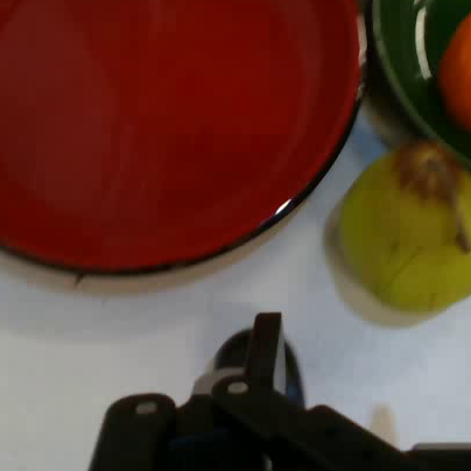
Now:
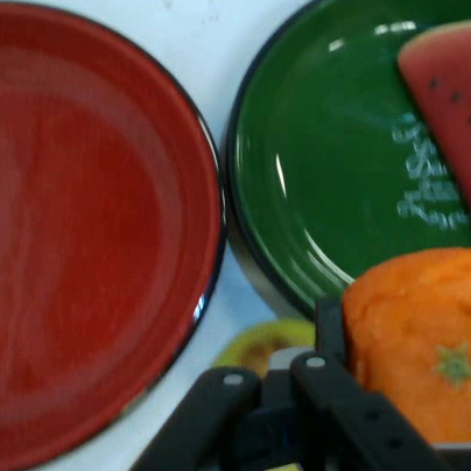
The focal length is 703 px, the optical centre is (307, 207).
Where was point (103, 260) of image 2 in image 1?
[245, 103]
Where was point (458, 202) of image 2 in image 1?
out of view
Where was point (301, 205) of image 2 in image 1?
[427, 66]
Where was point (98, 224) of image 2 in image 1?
[241, 71]
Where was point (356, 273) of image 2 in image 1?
out of view
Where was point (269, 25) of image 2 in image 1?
out of view
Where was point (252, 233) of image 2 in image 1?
[388, 77]
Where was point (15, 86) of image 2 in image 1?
out of view
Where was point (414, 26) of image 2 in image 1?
out of view
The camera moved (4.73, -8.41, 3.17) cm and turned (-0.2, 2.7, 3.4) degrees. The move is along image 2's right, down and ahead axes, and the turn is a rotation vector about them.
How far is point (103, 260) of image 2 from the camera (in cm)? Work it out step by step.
In image 1: (245, 103)
Lens distortion: small
Corrected for the turn = (245, 103) rotated by (0.2, -2.7, -3.4) degrees = (205, 105)
Shift in y = 105 − 260 = -155 px
Pixels from centre = 105 − 207 = -102 px
Depth = (focal length × move down − pixels from centre × move ahead) ÷ shift = (703 × (-8.41) − (-102) × 3.17) ÷ (-155) = (-5912.23 − (-323.34)) ÷ (-155) = -5588.89 ÷ (-155) = 36.1 cm
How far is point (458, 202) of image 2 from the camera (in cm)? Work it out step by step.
In image 1: out of view, so can't triangulate
Depth by eye ≈ 37.9 cm
